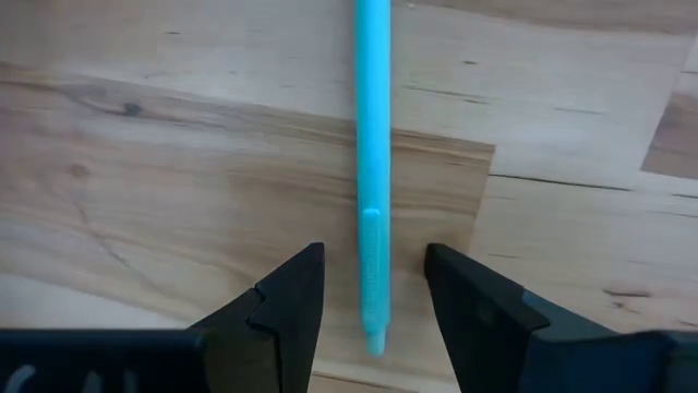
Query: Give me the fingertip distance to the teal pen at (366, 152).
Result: 0.036 m.
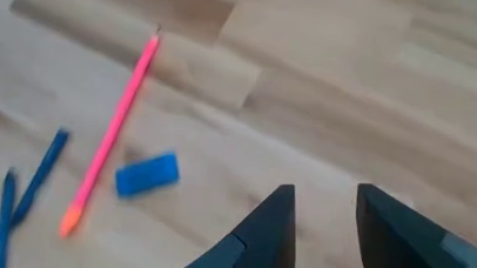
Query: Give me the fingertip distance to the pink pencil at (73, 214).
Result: 0.270 m.
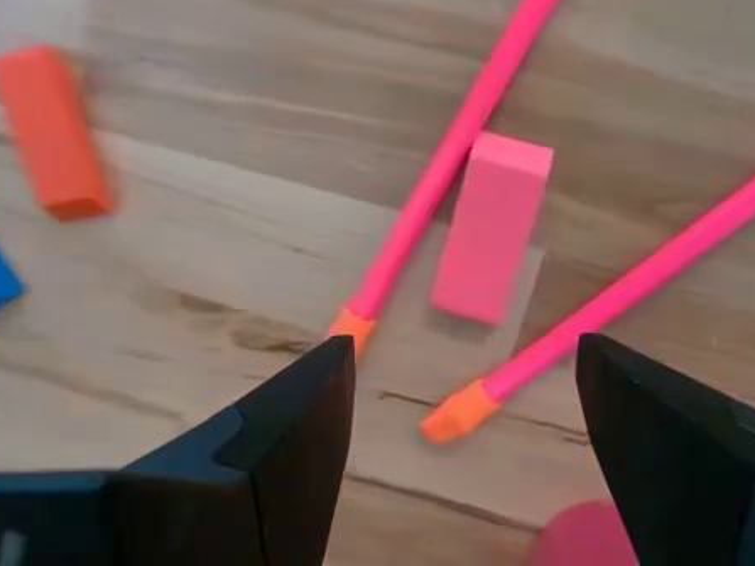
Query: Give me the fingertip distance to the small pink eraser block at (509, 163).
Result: 0.053 m.
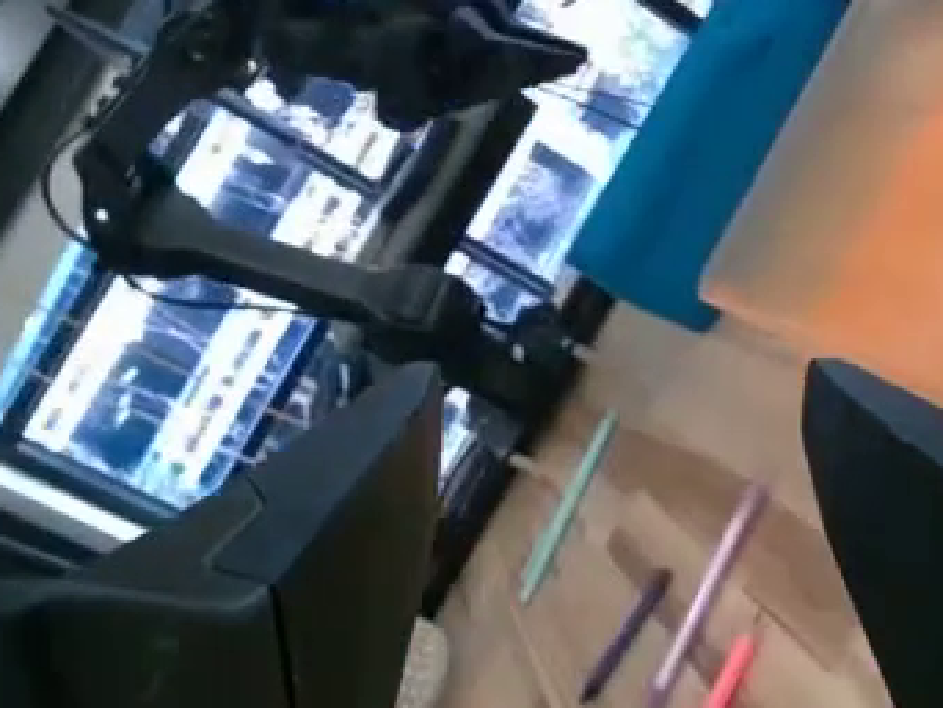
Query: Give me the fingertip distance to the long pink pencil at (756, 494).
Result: 0.372 m.
